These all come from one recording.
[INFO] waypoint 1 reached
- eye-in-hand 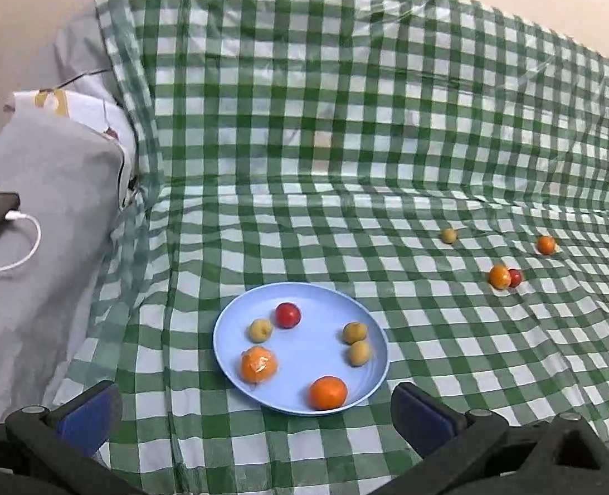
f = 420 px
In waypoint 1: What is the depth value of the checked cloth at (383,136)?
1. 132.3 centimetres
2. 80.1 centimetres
2

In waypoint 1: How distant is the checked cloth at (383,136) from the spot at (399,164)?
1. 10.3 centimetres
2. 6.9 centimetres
2

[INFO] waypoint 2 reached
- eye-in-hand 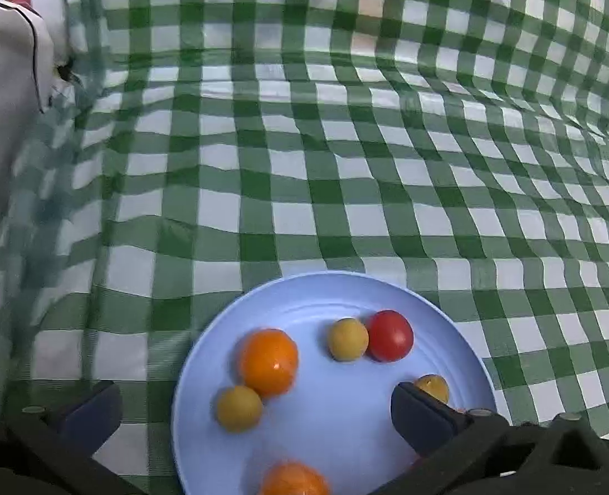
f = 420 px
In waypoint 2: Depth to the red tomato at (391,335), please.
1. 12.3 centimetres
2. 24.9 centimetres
2

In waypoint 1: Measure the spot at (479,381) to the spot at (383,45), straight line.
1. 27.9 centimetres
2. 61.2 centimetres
2

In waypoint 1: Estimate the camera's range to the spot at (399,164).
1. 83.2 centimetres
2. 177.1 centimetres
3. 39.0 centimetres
1

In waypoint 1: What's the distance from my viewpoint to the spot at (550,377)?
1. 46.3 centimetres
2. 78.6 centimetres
1

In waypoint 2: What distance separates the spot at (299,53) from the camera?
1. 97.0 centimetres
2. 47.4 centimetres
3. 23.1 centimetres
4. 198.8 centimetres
2

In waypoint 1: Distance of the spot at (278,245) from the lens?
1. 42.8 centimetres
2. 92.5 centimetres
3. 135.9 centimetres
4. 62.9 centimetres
4

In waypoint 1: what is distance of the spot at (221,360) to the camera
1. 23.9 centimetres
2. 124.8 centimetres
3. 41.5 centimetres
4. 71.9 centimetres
3

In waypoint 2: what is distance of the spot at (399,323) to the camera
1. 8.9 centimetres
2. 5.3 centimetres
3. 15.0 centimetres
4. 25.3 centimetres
4

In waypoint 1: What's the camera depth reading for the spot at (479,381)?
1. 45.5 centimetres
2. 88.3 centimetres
1

